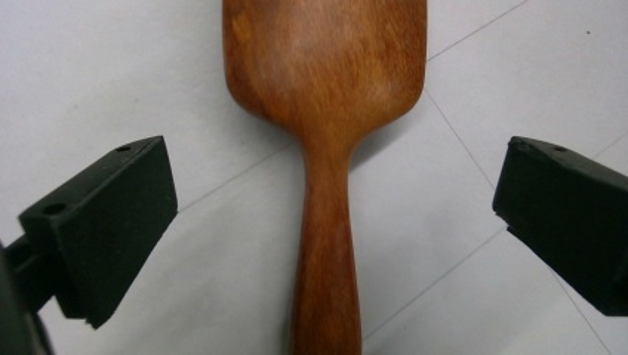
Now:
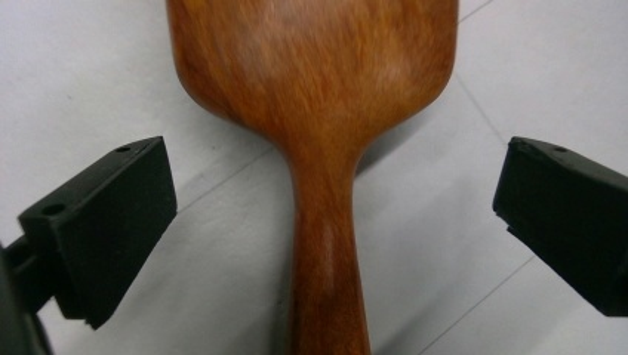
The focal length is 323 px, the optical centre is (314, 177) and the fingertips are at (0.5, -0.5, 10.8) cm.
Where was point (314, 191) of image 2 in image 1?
[321, 170]
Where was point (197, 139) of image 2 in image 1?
[230, 136]
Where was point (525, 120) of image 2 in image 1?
[484, 133]
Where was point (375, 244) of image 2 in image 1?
[366, 243]
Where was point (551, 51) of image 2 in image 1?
[503, 81]
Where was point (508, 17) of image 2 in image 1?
[469, 55]
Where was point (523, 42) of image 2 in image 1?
[481, 74]
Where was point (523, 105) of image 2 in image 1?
[482, 122]
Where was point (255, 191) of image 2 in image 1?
[274, 178]
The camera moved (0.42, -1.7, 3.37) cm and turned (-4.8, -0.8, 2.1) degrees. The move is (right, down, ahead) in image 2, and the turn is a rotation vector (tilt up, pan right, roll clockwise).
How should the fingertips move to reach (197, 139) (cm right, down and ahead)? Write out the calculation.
Match in image 1: (230, 136)
Lens distortion: small
With the camera's turn undone = (230, 136) rotated by (4.8, 0.8, -2.1) degrees = (232, 111)
Shift in x = 232 − 197 = 35 px
Pixels from centre = 232 − 314 = -82 px
Depth = (focal length × move right − pixels from centre × move ahead) ÷ shift = (323 × 0.42 − (-82) × 3.37) ÷ 35 = (135.66 − (-276.34)) ÷ 35 = 412 ÷ 35 = 11.8 cm
Right of the camera = (x − centre x) × depth ÷ focal length = (197 − 314) × 11.8 ÷ 323 = -4.3 cm
Down from the camera = (y − centre y) × depth ÷ focal length = (139 − 177) × 11.8 ÷ 323 = -1.4 cm
Offset = (right, down, depth) − fingertips = (-4.3, -1.4, 11.8) − (0.5, -0.5, 10.8) = (-4.8, -0.9, 1.0) cm
Is that point where the fingertips would close? maybe
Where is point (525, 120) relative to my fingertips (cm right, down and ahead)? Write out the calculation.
Match in image 1: (484, 133)
Lens distortion: small
With the camera's turn undone = (484, 133) rotated by (4.8, 0.8, -2.1) degrees = (490, 98)
Shift in x = 490 − 525 = -35 px
Pixels from centre = 490 − 314 = 176 px
Depth = (focal length × move right − pixels from centre × move ahead) ÷ shift = (323 × 0.42 − 176 × 3.37) ÷ (-35) = (135.66 − 593.12) ÷ (-35) = -457.46 ÷ (-35) = 13.1 cm
Right of the camera ≈ 8.7 cm
Down from the camera ≈ -2.4 cm
Offset = (right, down, depth) − fingertips = (8.7, -2.4, 13.1) − (0.5, -0.5, 10.8) = (8.2, -1.9, 2.3) cm
Is that point where the fingertips would close? no
